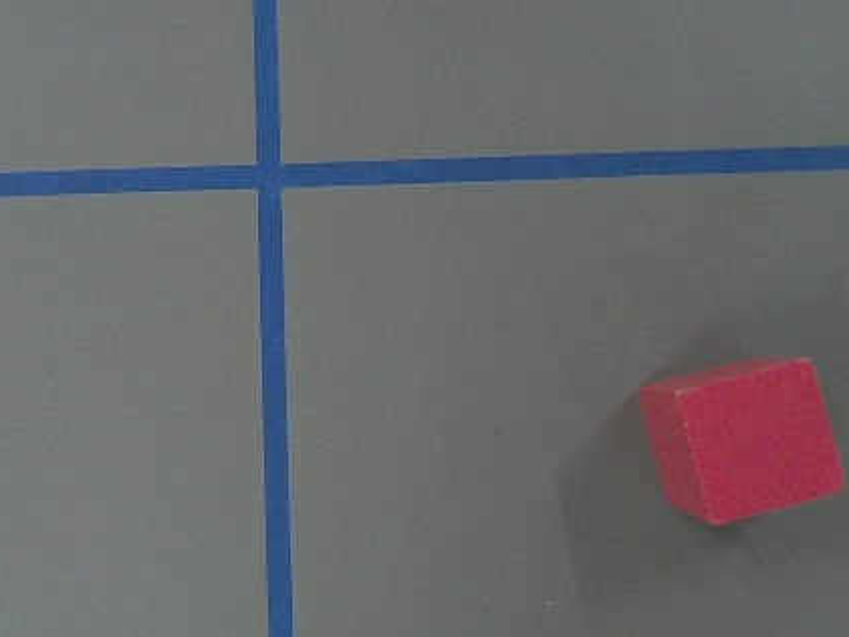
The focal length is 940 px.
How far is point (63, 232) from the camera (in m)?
0.39
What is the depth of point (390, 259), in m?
0.39
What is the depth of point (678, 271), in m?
0.39
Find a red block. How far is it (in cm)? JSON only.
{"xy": [741, 434], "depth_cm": 33.5}
